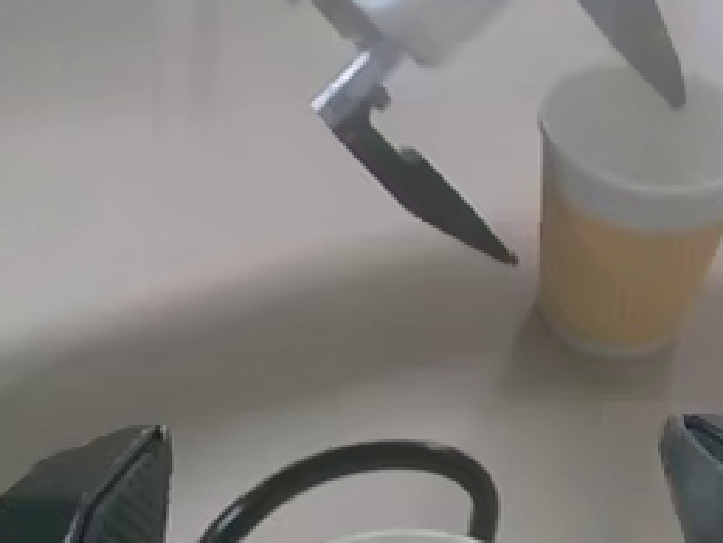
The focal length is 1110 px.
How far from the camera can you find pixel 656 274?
37.9cm

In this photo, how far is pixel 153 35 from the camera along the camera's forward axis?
22.16 inches

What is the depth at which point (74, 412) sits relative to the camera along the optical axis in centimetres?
39.6

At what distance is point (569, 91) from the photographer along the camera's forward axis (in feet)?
1.284

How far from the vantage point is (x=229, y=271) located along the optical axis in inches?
17.59

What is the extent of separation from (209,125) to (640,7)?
0.749 ft

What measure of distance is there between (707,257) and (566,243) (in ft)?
0.158

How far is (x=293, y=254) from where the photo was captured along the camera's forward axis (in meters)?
0.453

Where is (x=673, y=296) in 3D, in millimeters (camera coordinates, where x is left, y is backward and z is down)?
(-108, -391, 9)

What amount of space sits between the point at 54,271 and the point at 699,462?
0.383 m

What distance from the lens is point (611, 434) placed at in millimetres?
387

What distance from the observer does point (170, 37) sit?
561 millimetres

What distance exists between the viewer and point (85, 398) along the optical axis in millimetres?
401

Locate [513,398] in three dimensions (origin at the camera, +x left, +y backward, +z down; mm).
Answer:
(-54, -399, 46)

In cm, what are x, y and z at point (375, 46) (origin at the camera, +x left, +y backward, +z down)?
(-0.3, -29.8, -5.9)
